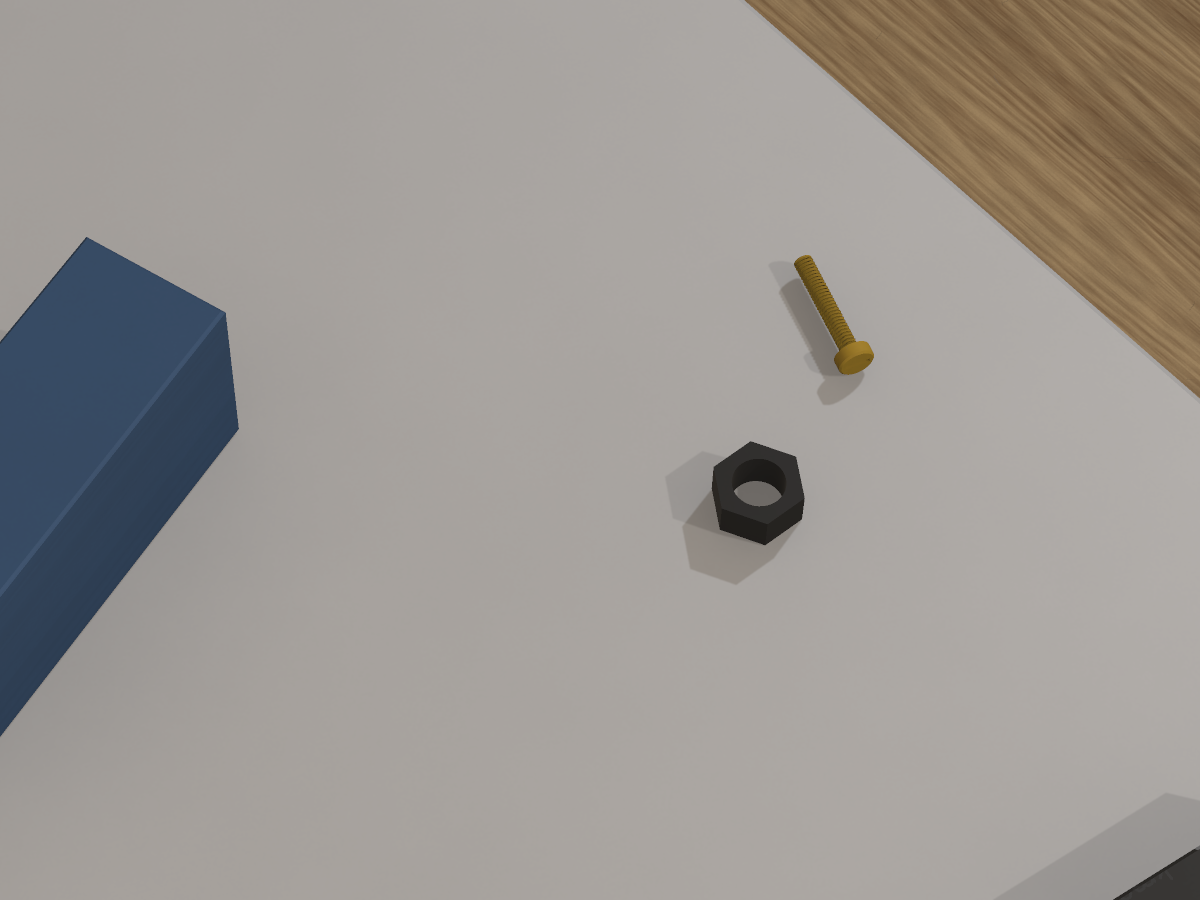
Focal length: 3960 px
(1) Give me the depth of the nut. Round it.
Solution: Close to 30 inches.
